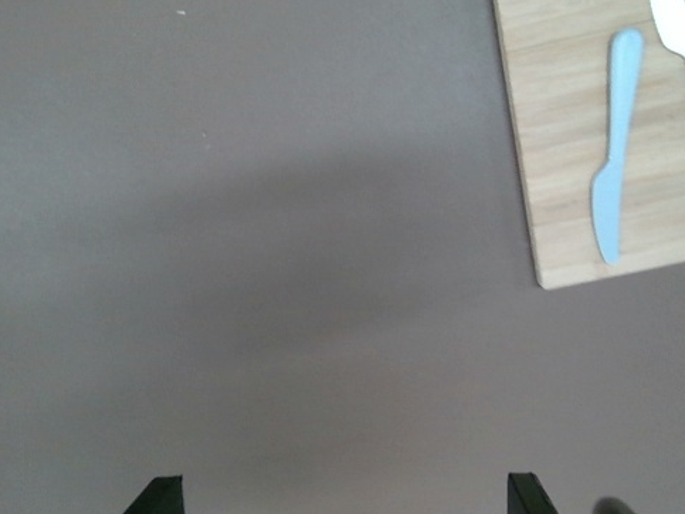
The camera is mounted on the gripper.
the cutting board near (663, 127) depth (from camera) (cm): 40.1
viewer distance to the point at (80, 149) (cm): 45.4
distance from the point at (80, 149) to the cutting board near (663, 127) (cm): 45.3
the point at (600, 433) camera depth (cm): 47.2
